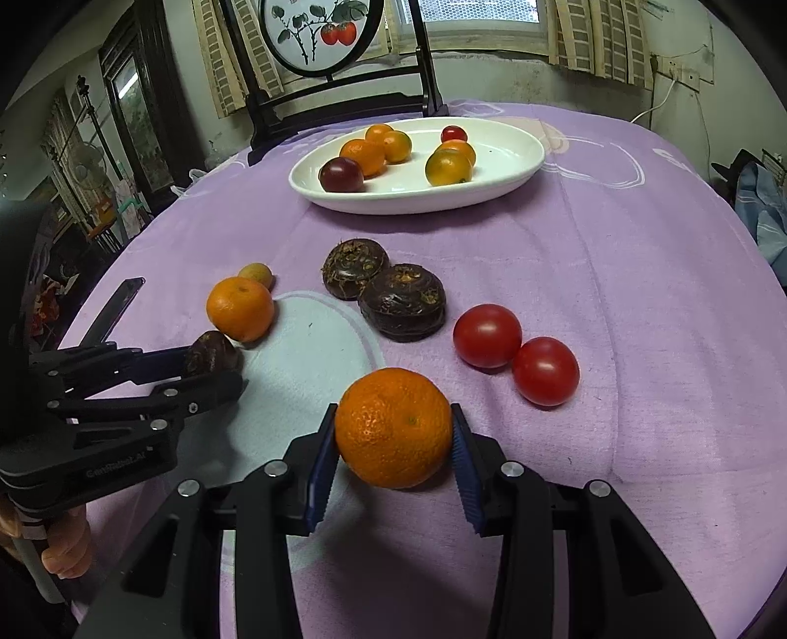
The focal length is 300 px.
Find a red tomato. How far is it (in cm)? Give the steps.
Position in the image: (487, 335)
Endpoints: (453, 336), (522, 336)
Apparent size = 522 - 453 = 69 px
True size: about 3.1 cm
Depth = focal length * true size / apparent size = 300 * 3.1 / 69 = 13.5 cm
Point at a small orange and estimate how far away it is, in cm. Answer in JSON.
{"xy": [394, 426], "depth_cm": 9.3}
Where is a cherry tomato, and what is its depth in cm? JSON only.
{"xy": [452, 131], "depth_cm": 28.3}
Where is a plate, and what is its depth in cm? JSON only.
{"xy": [509, 156], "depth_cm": 26.9}
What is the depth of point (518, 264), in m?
0.177
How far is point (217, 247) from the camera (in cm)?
26.8
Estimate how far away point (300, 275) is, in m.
0.208
